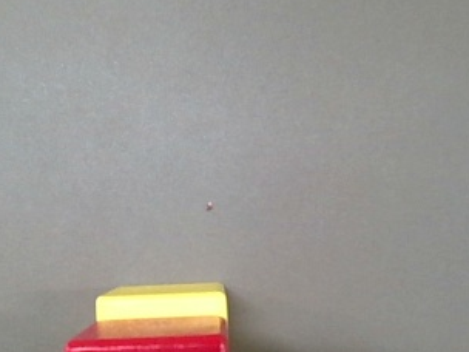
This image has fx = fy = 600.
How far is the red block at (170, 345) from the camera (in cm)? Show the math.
Actual size: about 4.7 cm
Endpoints: (67, 345), (227, 345)
Size in pixels = 227 - 67 = 160 px
Depth = focal length * actual size / size in pixels = 600 * 4.7 / 160 = 17.6 cm
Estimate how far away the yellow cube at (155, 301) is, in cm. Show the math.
Actual size: about 4.9 cm
Endpoints: (96, 302), (225, 300)
Size in pixels = sqrt((225 - 96)^2 + (302 - 300)^2) = 129 px
Depth = focal length * actual size / size in pixels = 600 * 4.9 / 129 = 22.8 cm
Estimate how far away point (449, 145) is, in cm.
26.7
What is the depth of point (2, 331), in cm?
27.8
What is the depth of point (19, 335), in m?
0.277
